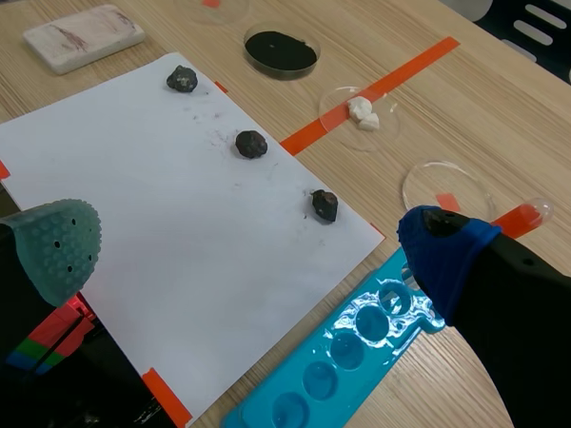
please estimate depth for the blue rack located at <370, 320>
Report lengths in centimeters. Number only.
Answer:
27.3
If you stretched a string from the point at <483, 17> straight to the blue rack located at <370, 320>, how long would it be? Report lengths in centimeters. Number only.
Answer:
113.5
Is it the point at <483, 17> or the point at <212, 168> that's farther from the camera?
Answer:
point at <483, 17>
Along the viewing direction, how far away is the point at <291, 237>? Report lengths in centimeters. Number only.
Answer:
31.3
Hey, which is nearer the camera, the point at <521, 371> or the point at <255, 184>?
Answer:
point at <521, 371>
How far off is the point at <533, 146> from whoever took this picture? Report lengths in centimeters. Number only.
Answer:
41.7
